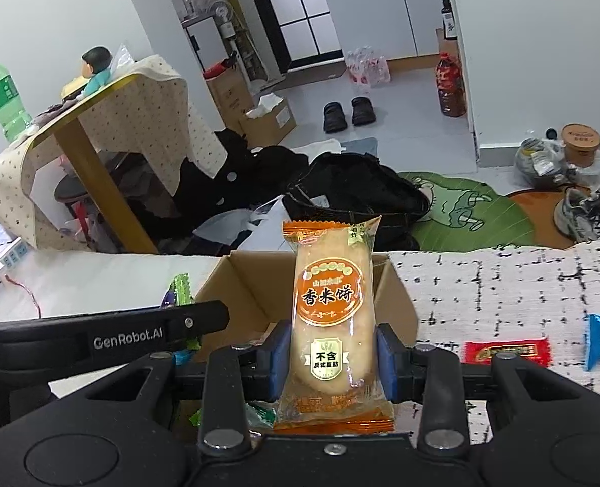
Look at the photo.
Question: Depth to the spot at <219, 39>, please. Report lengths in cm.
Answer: 254.7 cm

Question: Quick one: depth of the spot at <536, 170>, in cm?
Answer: 94.1 cm

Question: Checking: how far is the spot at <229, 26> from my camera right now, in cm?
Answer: 258.5 cm

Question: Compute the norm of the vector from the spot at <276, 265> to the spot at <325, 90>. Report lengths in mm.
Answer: 2297 mm

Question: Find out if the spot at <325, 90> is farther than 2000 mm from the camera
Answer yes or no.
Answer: yes

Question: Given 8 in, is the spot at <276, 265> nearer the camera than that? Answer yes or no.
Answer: no

